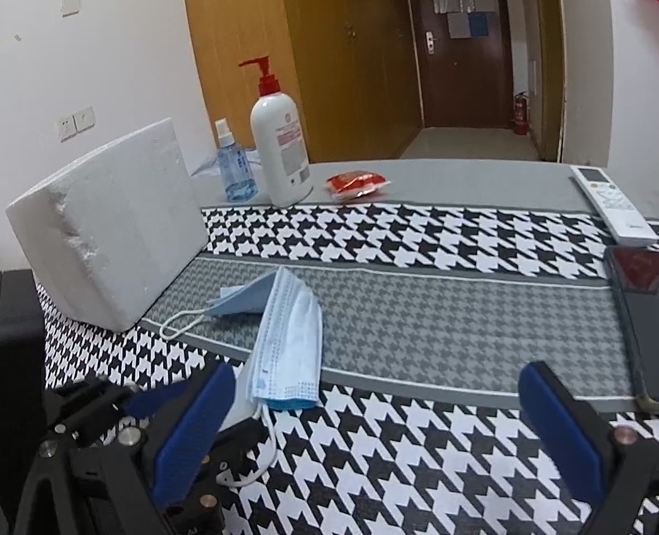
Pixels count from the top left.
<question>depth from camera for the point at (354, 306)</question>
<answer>25.6 centimetres</answer>
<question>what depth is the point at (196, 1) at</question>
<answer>124.1 centimetres</answer>
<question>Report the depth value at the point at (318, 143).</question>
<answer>158.7 centimetres</answer>
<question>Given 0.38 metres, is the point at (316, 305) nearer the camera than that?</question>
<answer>yes</answer>
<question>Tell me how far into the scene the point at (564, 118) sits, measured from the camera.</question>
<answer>147.3 centimetres</answer>
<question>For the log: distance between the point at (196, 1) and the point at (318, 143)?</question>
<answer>103.9 centimetres</answer>
